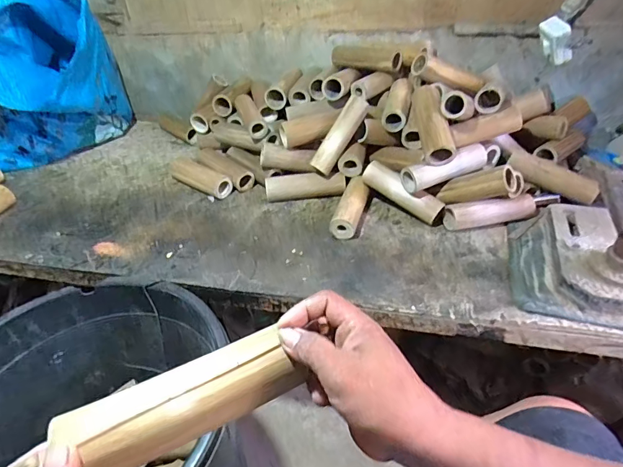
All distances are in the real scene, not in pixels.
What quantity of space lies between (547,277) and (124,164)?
1059 mm

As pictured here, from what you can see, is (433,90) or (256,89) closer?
(433,90)

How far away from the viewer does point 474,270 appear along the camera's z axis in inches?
30.03

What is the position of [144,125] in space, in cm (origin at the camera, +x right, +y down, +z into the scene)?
(-54.4, -35.1, 136.7)

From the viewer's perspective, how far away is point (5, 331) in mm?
741

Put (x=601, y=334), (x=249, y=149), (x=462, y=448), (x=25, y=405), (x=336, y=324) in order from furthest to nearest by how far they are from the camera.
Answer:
1. (x=249, y=149)
2. (x=25, y=405)
3. (x=601, y=334)
4. (x=336, y=324)
5. (x=462, y=448)

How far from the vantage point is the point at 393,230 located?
2.859 ft

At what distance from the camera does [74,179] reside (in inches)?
43.95

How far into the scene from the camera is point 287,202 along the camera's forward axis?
972mm

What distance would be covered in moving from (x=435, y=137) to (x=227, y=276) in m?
0.474

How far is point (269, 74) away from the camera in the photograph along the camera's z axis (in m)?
1.220

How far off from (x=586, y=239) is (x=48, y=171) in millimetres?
1289

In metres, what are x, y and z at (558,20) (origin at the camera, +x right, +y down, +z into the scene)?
(0.313, -0.271, 0.535)

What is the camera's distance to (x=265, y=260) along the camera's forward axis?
2.690 feet

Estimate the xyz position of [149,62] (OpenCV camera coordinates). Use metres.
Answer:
(-0.497, -0.523, 1.287)

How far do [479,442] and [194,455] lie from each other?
1.283 ft

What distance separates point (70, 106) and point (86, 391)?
25.87 inches

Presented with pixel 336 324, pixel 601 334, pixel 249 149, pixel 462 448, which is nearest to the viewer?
pixel 462 448

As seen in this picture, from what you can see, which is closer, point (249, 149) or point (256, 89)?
point (249, 149)

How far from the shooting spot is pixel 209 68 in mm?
1247

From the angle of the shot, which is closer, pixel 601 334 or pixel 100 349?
pixel 601 334

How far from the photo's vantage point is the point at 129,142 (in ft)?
4.189

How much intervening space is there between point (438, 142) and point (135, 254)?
639 millimetres
